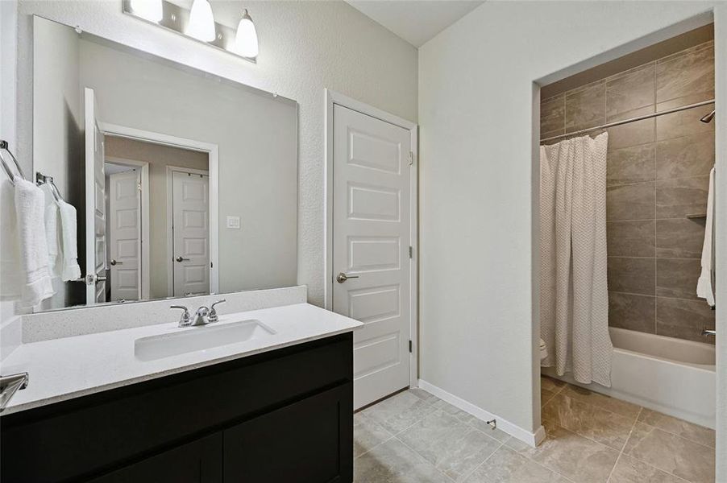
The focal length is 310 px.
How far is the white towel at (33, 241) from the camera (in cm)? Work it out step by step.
Edge pixels: (29, 181), (38, 305)
Actual span ≈ 33.8 cm
Apparent span = √((38 − 29)² + (305 − 181)²) = 124 px
Depth = focal length × actual span / apparent span = 310 × 33.8 / 124 = 84.5 cm
